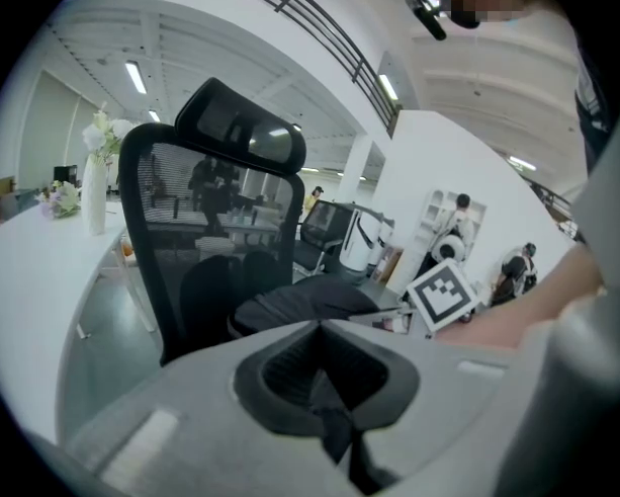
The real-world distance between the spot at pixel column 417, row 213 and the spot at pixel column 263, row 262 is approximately 2.96 metres.
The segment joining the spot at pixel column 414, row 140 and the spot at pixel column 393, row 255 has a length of 2.42 metres.
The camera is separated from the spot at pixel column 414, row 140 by 2.33 metres.
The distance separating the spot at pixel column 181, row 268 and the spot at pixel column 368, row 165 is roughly 4.59 metres.
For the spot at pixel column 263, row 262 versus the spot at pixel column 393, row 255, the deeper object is the spot at pixel column 393, row 255.
